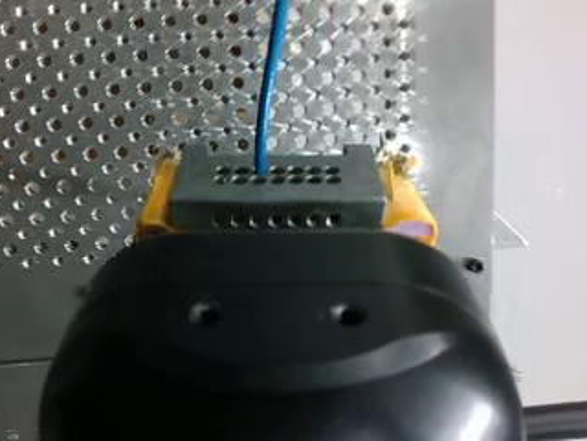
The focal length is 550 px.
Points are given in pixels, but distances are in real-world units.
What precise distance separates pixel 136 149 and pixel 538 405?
1.270ft

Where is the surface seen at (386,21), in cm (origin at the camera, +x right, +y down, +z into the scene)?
(6.0, -12.9, 36.5)

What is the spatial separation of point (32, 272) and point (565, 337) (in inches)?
16.09

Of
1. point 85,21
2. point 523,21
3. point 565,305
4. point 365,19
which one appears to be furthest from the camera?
point 565,305

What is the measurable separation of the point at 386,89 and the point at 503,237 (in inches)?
5.74

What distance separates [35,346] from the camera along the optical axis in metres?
0.37

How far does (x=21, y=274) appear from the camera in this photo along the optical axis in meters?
0.36

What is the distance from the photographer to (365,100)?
372 mm

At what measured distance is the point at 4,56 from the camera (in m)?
0.34

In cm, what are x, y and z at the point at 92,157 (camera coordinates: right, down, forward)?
(-13.3, -4.2, 35.8)

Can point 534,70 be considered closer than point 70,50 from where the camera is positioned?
No

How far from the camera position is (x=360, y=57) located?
14.42 inches

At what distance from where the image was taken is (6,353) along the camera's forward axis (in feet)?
1.22

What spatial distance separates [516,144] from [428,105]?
8.0 centimetres

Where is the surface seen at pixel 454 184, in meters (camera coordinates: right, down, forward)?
(0.111, -0.025, 0.390)

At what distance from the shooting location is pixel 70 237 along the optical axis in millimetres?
362

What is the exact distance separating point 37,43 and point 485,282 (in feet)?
1.12

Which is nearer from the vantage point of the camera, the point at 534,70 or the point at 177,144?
the point at 177,144

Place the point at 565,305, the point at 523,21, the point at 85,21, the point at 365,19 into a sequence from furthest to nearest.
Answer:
the point at 565,305
the point at 523,21
the point at 365,19
the point at 85,21

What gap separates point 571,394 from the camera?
0.47m

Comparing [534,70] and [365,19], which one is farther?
[534,70]

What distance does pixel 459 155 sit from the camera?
1.270 feet

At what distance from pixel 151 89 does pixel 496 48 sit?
237mm
